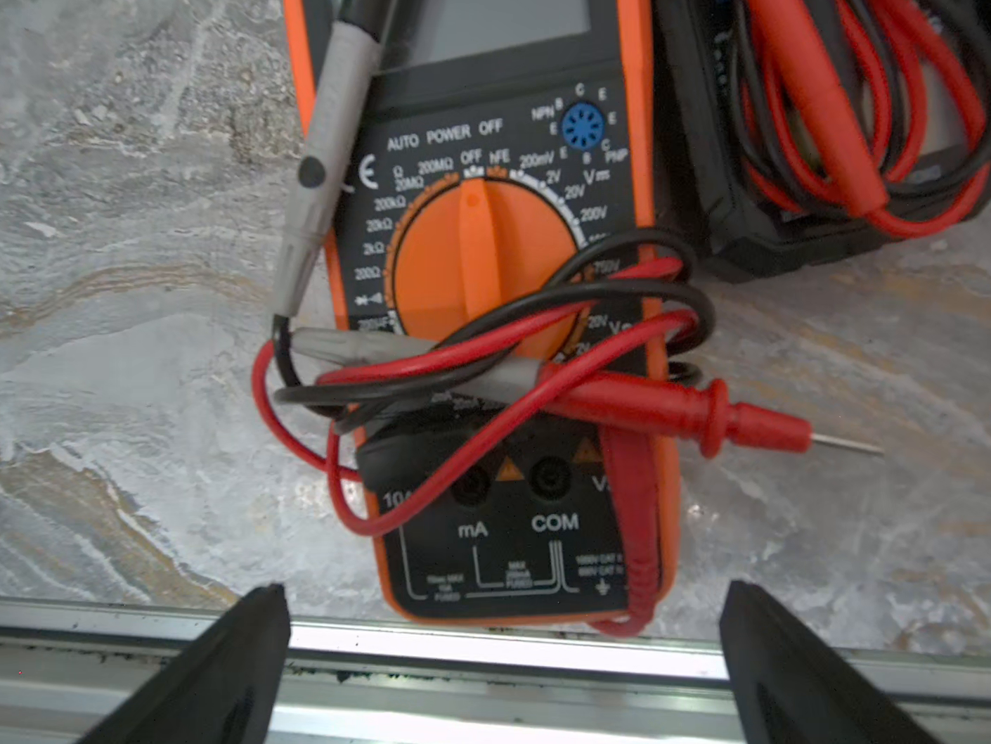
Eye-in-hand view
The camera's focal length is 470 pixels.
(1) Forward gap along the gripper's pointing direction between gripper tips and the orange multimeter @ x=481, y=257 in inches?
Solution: 1.4
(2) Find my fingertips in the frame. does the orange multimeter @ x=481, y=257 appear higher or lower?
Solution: higher
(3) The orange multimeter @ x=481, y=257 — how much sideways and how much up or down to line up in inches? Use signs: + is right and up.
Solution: [-0.3, +2.3]
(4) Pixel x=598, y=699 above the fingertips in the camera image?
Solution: no
